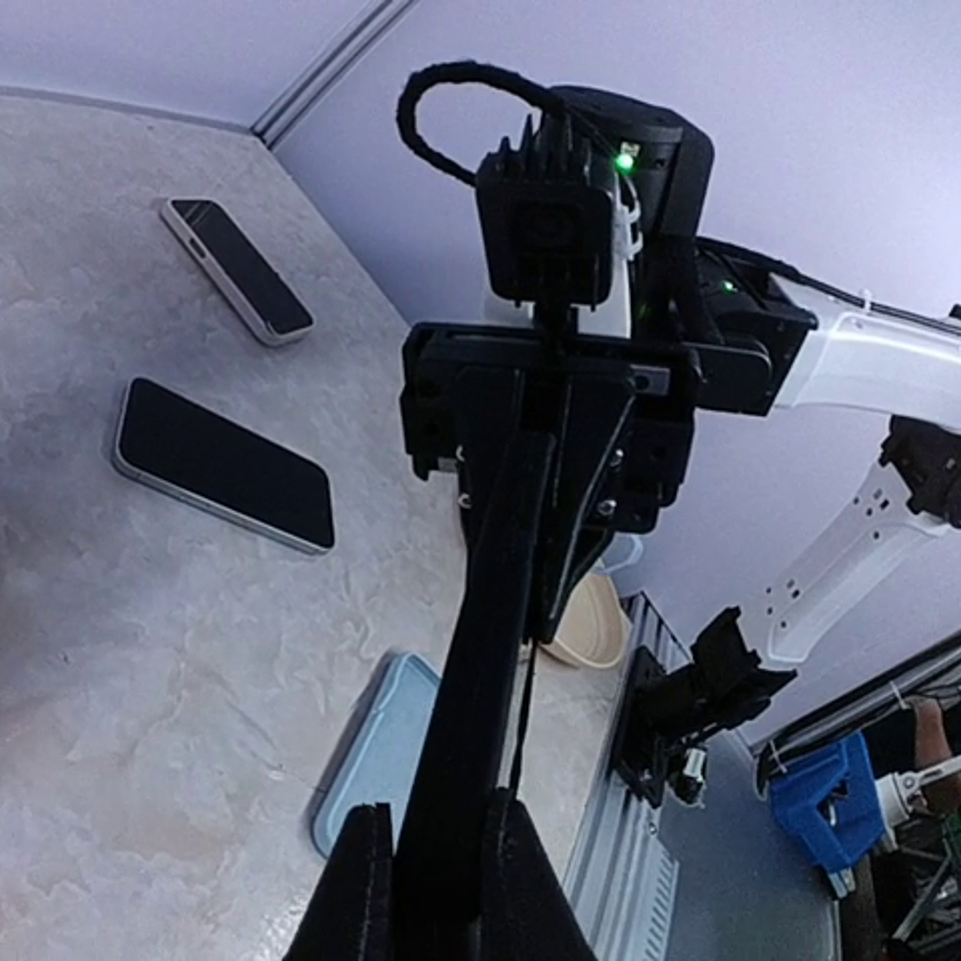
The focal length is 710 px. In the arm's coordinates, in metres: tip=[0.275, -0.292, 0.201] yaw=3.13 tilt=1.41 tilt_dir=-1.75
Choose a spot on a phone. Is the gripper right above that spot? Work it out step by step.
Phone: at (177, 449)
Where the gripper would land: (29, 942)
Error right in the picture ≈ -0.007 m, ignoring height (the point only appears right of the landing spot because of the viewpoint)
Error up in the picture ≈ 0.262 m
Picture right, in the arm's axes = (cos(yaw), sin(yaw)) = (cos(3.13), sin(3.13)) = (-1.000, 0.012)
Picture up, in the arm's axes = (-sin(yaw), cos(yaw)) = (-0.012, -1.000)
Move = error right · picture right + error up · picture up = -0.007 · (-1.000, 0.012) + 0.262 · (-0.012, -1.000) = (0.004, -0.262) m
New position = tip + move = (0.275, -0.292) + (0.004, -0.262) = (0.279, -0.554) m
Distance to move = √(0.004² + (-0.262)²) = 0.262 m
Lined up (within 0.02 m)? 0.262 ≥ 0.02, so no
